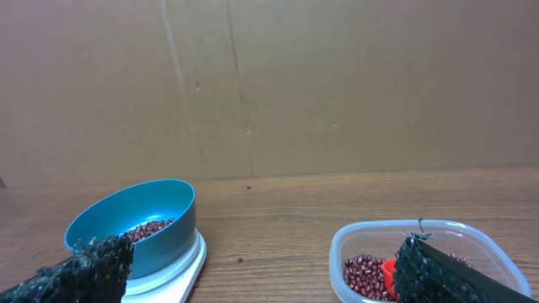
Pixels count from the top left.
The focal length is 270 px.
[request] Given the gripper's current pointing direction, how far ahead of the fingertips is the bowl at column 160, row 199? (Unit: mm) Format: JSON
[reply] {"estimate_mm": 305}
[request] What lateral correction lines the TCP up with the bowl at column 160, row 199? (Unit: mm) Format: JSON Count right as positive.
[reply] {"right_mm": -180}
